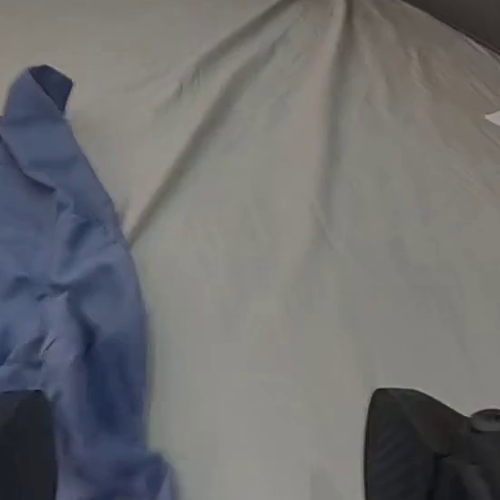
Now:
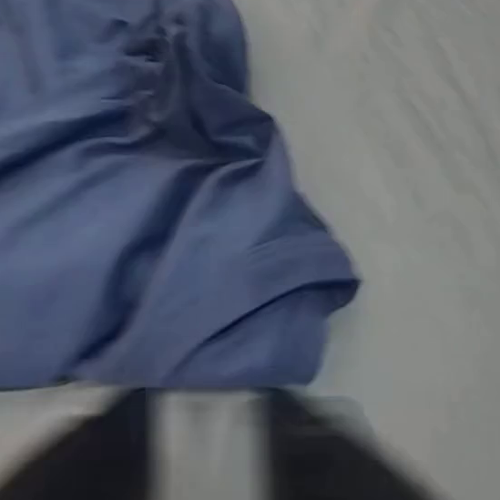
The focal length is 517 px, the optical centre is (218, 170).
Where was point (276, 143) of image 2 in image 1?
[166, 485]
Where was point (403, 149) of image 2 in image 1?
[302, 469]
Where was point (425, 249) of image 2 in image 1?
out of view
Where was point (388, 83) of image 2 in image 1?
[297, 380]
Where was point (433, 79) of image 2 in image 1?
[346, 373]
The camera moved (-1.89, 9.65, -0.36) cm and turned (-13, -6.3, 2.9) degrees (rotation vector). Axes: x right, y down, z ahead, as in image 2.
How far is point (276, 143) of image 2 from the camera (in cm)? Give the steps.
Same point in image 1: (166, 485)
Lens distortion: too large to triangulate
Depth ≈ 21.9 cm
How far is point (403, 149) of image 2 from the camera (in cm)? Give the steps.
Same point in image 1: (302, 469)
Lens distortion: too large to triangulate
Depth ≈ 23.9 cm
